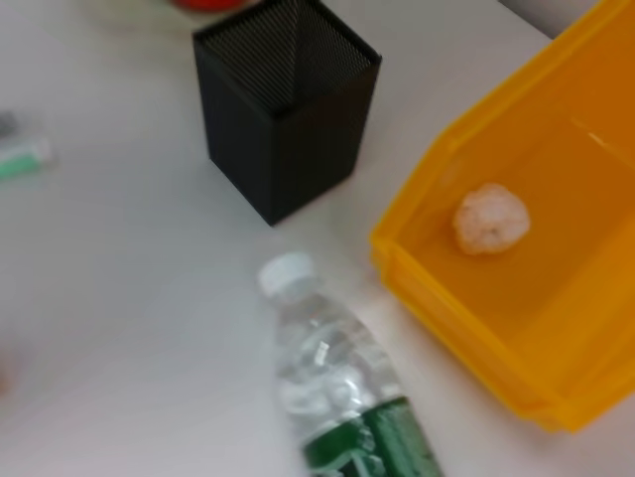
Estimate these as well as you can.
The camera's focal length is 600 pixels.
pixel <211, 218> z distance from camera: 38.1 cm
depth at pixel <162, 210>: 38.1 cm
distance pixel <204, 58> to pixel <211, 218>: 10.8 cm
